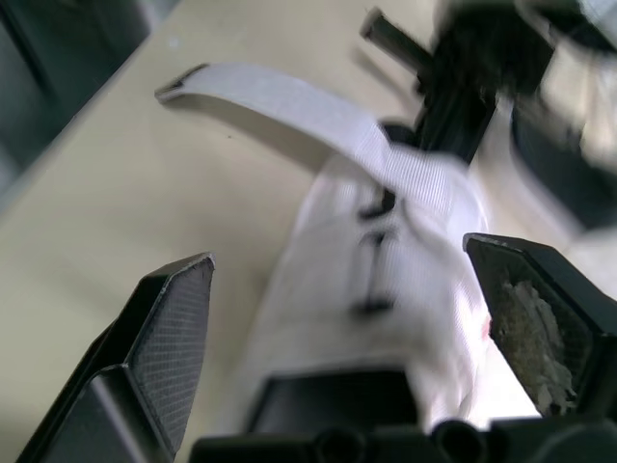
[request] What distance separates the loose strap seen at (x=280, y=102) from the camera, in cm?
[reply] Around 15.9 centimeters.
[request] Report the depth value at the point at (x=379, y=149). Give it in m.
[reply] Around 0.146 meters.
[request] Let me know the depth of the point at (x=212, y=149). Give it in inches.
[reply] Around 6.6 inches.
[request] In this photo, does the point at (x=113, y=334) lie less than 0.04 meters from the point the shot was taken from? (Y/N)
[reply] N.
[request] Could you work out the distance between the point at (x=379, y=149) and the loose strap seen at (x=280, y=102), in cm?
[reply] Around 4.8 centimeters.
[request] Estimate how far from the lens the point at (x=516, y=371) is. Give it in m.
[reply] Around 0.082 meters.
